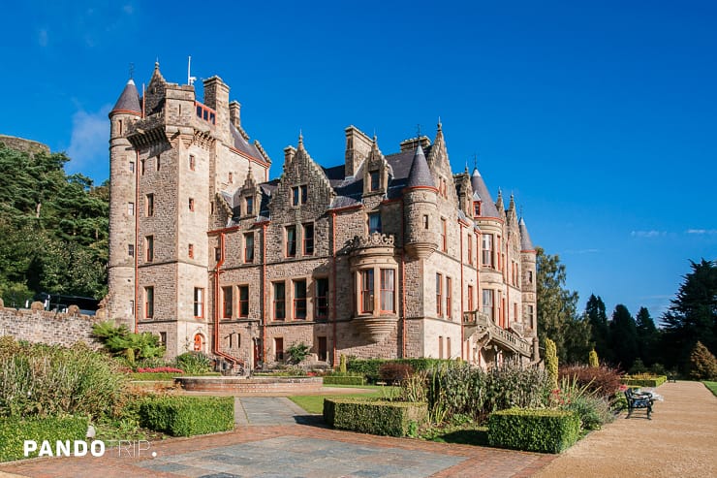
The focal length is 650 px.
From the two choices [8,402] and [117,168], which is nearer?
[8,402]

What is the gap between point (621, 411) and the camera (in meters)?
20.7

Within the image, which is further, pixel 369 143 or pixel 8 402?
pixel 369 143

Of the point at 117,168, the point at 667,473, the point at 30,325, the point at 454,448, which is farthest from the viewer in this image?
the point at 117,168

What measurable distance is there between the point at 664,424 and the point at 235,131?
37.7 meters

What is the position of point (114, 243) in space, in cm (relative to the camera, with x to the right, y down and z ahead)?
(-1573, 31, 4209)

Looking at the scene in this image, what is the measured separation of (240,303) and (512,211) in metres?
21.9

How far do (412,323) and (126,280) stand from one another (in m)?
19.1

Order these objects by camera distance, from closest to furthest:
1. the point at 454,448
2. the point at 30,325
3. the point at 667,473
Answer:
the point at 667,473 < the point at 454,448 < the point at 30,325

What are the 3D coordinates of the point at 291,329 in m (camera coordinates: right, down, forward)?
(-3.97, 5.31, 38.41)

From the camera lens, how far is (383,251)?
113 feet

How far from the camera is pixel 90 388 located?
44.6 ft

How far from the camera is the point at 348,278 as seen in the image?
36250 mm

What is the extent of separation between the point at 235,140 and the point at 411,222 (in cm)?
1826

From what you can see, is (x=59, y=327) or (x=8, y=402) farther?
(x=59, y=327)

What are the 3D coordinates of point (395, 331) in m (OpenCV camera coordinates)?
(1.98, 4.90, 34.69)

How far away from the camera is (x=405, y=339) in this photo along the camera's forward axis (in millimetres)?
34219

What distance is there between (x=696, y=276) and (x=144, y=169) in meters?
49.0

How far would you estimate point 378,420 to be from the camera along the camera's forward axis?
14.9m

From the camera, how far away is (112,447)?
12.6 m

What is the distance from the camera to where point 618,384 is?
22188 millimetres

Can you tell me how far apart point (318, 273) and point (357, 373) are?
6.95 m

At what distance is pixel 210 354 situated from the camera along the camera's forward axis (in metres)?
40.5
